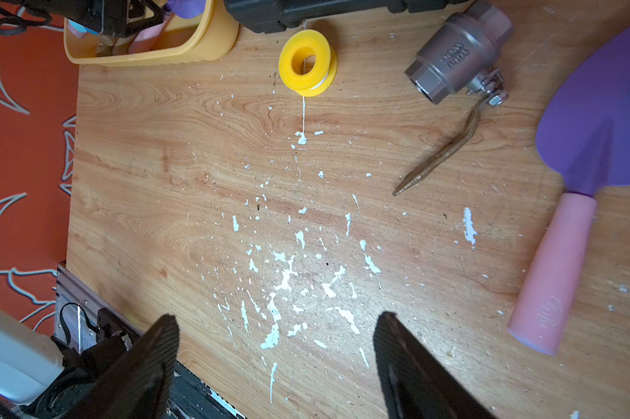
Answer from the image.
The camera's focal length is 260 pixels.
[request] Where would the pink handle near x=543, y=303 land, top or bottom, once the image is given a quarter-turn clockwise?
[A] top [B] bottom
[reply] [B]
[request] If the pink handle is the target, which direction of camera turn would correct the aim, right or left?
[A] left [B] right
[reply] [B]
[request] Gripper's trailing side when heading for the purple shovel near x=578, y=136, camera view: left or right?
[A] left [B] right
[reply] [A]
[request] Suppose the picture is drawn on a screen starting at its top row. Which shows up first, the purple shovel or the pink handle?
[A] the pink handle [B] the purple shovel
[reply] [B]
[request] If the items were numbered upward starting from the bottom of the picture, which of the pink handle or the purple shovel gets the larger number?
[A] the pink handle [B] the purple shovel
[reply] [B]
